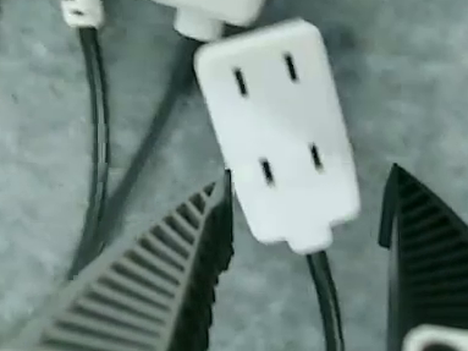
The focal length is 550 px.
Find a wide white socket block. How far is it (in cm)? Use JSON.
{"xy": [273, 158], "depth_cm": 12.6}
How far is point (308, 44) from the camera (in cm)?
11.7
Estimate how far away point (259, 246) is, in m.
0.138
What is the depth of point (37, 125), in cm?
12.5
